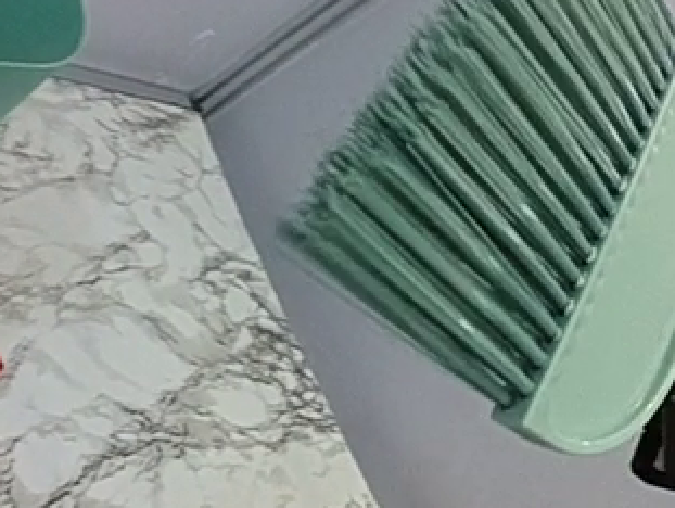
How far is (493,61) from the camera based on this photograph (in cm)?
13.8

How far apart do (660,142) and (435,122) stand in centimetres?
7.5

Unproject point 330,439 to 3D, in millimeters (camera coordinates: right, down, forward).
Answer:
(-10, 205, 797)

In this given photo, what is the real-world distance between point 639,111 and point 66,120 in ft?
2.09

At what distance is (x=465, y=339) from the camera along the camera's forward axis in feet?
0.45

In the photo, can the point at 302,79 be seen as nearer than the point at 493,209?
No

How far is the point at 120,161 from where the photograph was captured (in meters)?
0.73

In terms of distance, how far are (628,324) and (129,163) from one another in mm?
653

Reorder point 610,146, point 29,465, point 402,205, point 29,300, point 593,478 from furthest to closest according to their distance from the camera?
point 593,478
point 29,300
point 29,465
point 610,146
point 402,205

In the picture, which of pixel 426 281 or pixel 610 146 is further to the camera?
pixel 610 146

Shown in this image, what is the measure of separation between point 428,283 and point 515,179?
0.03 metres

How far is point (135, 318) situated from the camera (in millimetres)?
646

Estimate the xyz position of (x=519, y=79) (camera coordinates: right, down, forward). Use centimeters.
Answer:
(3.6, -3.5, 14.0)

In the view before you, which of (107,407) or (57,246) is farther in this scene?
(57,246)

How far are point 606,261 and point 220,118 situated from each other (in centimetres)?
86.0

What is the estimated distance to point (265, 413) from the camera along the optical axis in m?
0.73

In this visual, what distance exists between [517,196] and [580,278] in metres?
0.03

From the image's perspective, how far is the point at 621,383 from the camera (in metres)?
0.17

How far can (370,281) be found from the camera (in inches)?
5.11

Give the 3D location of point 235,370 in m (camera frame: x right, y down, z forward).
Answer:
(-0.103, 0.116, 0.726)

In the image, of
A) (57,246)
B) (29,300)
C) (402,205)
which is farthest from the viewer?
(57,246)

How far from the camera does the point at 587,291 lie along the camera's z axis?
0.507 ft

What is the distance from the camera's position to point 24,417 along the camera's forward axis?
0.50 meters
